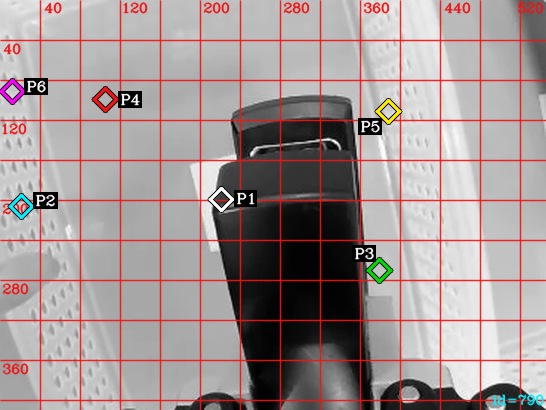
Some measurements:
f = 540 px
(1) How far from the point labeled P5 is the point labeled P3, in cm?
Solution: 9.0 centimeters
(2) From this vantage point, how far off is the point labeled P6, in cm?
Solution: 25.8 centimeters
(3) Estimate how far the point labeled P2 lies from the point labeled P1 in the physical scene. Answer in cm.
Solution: 19.0 centimeters
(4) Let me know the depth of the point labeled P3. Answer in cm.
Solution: 30.3 centimeters
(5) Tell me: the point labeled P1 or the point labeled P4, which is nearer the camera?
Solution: the point labeled P1
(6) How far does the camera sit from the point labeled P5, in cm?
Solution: 27.7 centimeters
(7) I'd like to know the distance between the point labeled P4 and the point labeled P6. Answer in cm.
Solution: 5.2 centimeters
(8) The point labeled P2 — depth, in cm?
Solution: 24.9 centimeters
